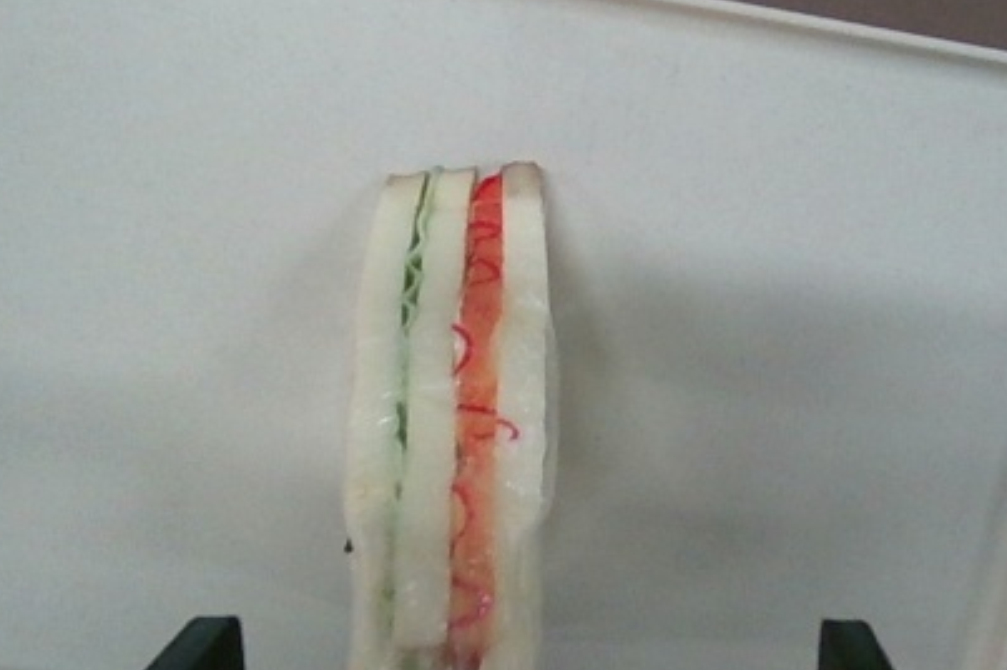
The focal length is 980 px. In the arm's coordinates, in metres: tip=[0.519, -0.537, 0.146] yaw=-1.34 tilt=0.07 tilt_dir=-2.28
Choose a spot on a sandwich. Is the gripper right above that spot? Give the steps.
Sandwich: at (450, 435)
Spot straight below the gripper: (548, 459)
Gap right in the image ≈ -0.024 m
Gap up in the image ≈ 0.006 m
Image right, in the arm's axes = (cos(yaw), sin(yaw)) = (cos(-1.34), sin(-1.34)) = (0.229, -0.973)
Image up, in the arm's axes = (-sin(yaw), cos(yaw)) = (0.973, 0.229)
Move = gap right * image right + gap up * image up = -0.024 * (0.229, -0.973) + 0.006 * (0.973, 0.229) = (0.000, 0.025) m
Goal = tip + move = (0.519, -0.537) + (0.000, 0.025) = (0.519, -0.512) m
Length of the move = sqrt(0.000^2 + 0.025^2) = 0.025 m
Lined up (within 0.02 m)? 0.025 >= 0.02, so no
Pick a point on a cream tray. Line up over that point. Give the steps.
Cream tray: at (807, 284)
Spot straight below the gripper: (548, 459)
Gap right in the image ≈ 0.080 m
Gap up in the image ≈ 0.030 m
Image right, in the arm's axes = (cos(yaw), sin(yaw)) = (cos(-1.34), sin(-1.34)) = (0.229, -0.973)
Image up, in the arm's axes = (-sin(yaw), cos(yaw)) = (0.973, 0.229)
Move = gap right * image right + gap up * image up = 0.080 * (0.229, -0.973) + 0.030 * (0.973, 0.229) = (0.048, -0.071) m
Goal = tip + move = (0.519, -0.537) + (0.048, -0.071) = (0.567, -0.608) m
Length of the move = sqrt(0.048^2 + (-0.071)^2) = 0.086 m
Lined up already (within 0.02 m)? 0.086 >= 0.02, so no
